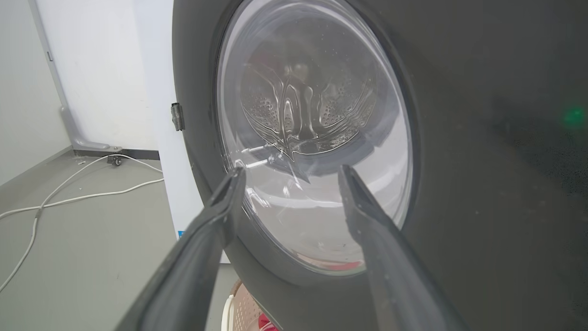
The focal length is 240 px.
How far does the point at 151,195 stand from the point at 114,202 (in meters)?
0.125

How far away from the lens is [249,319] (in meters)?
0.515

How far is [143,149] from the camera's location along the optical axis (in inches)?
43.48

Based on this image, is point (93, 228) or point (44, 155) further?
point (44, 155)

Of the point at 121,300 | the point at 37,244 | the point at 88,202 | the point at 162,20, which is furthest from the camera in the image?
the point at 88,202

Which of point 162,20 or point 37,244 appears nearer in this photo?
point 162,20

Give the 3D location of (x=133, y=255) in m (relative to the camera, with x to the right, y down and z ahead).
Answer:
(-0.468, 0.261, 0.683)

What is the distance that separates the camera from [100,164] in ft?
3.510

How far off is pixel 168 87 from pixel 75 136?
0.996 m

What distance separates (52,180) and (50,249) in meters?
0.430

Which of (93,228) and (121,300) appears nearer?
(121,300)

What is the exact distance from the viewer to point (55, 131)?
0.945m

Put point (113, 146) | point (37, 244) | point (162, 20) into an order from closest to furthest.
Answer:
point (162, 20) < point (37, 244) < point (113, 146)

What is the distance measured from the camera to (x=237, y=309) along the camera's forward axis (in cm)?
45.9

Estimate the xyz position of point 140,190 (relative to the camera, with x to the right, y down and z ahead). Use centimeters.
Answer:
(-61.1, 10.0, 93.7)

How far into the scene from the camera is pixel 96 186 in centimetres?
93.8

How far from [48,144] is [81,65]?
35.2 centimetres

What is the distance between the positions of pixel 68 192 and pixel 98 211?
20.5 cm

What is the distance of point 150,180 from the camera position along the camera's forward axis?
3.268ft

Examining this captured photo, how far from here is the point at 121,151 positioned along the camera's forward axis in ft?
3.589

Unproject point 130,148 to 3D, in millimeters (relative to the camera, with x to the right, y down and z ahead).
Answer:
(-770, -79, 1101)

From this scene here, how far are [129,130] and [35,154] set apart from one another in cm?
33.6

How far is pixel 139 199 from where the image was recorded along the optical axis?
89.2cm
